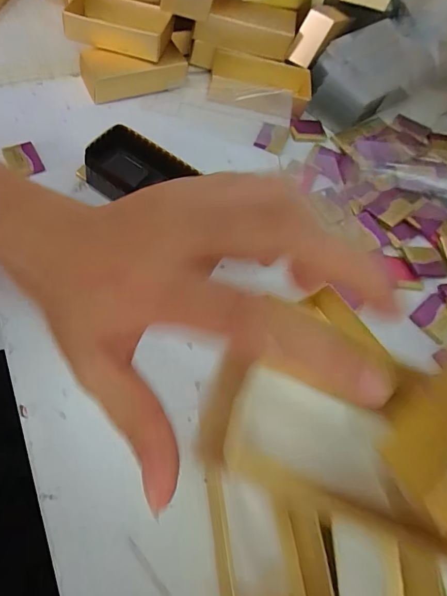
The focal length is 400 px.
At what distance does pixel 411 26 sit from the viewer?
0.537 meters

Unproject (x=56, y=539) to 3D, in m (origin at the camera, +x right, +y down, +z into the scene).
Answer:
(-0.108, 0.150, 0.247)

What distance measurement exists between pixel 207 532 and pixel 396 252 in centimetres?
30.1

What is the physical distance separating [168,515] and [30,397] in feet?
0.401

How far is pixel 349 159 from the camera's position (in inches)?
18.31

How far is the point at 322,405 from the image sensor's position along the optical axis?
0.597ft

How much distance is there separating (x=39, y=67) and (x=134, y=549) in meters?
0.496

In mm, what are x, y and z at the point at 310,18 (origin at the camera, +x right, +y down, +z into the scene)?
(90, -317, 455)

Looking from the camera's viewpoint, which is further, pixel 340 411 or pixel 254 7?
pixel 254 7

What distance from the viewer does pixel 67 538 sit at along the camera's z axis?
0.819 feet

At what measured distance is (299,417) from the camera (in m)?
0.177

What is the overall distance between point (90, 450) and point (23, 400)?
6.0 cm

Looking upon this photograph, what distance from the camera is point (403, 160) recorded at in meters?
0.487

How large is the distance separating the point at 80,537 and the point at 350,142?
0.457m

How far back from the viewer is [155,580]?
259 mm

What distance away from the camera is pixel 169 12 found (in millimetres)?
416

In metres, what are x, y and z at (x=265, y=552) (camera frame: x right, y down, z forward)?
(0.019, 0.161, 0.287)

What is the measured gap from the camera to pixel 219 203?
0.126 meters

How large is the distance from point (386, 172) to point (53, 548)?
1.505 ft
